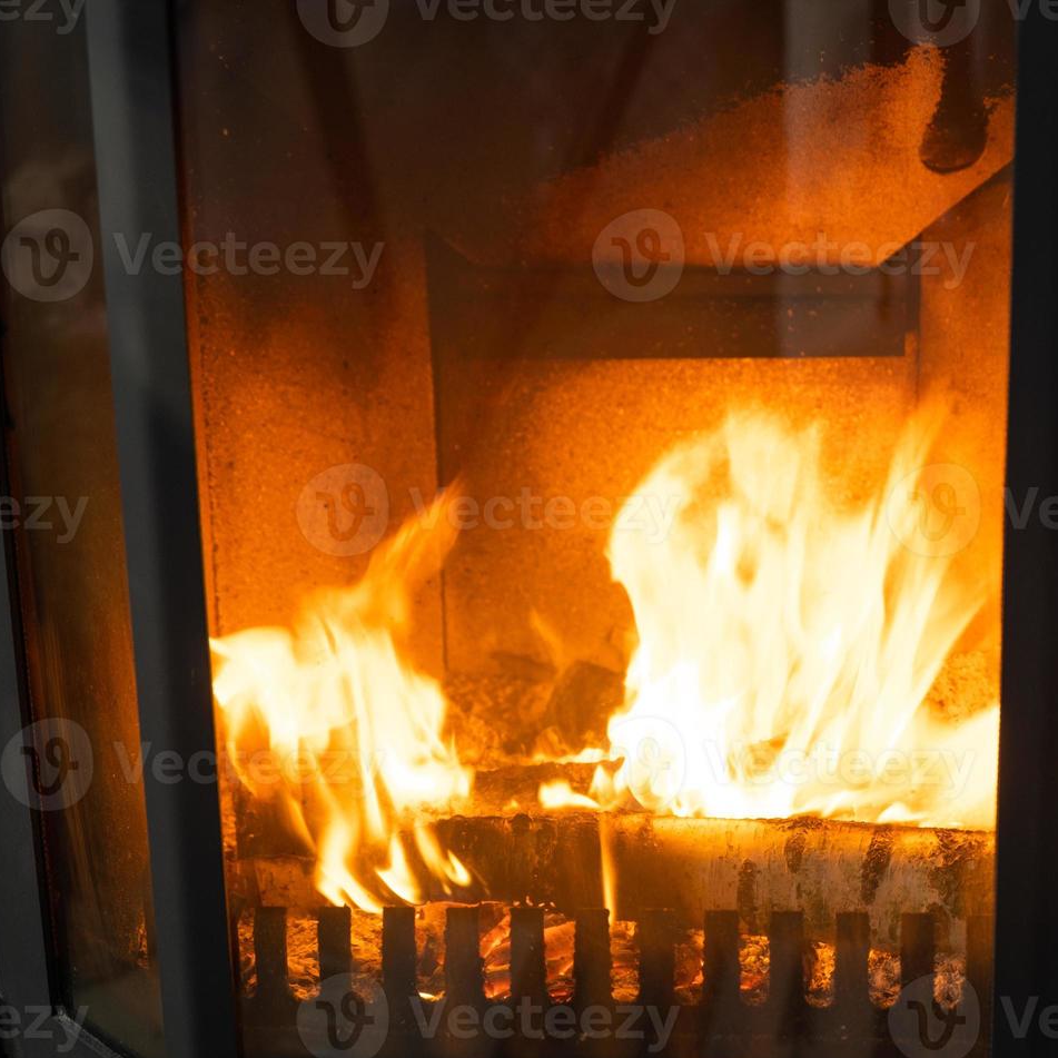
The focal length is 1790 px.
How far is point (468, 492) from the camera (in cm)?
72.4
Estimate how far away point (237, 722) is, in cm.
71.3
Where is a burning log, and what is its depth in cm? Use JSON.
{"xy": [704, 864], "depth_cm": 70.3}
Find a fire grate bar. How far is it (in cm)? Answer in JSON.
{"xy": [662, 963], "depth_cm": 68.8}
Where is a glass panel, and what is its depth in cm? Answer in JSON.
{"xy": [70, 518], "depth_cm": 71.1}
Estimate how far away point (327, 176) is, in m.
0.69
